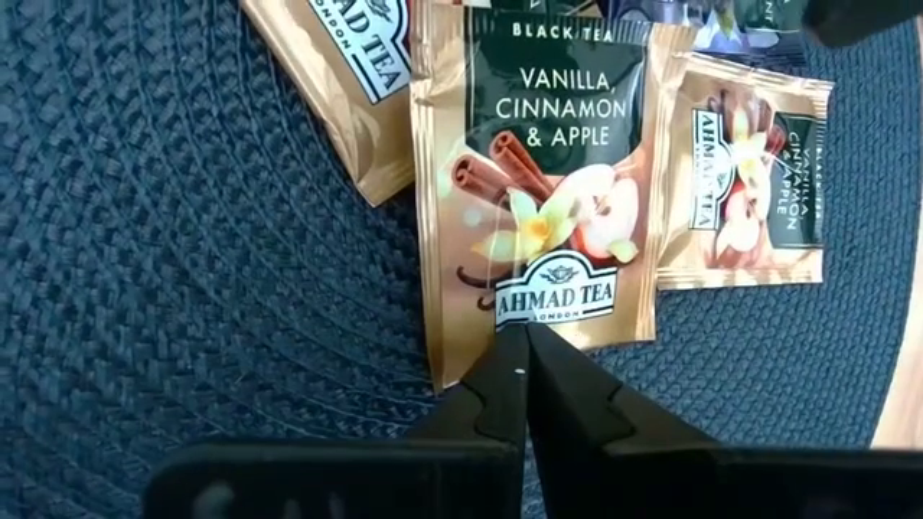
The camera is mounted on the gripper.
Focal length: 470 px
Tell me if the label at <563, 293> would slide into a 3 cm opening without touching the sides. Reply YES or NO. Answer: YES
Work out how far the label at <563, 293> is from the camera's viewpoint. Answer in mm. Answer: 104
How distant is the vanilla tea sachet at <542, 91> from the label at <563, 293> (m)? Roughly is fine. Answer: 0.04
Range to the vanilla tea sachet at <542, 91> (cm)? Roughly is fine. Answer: 9
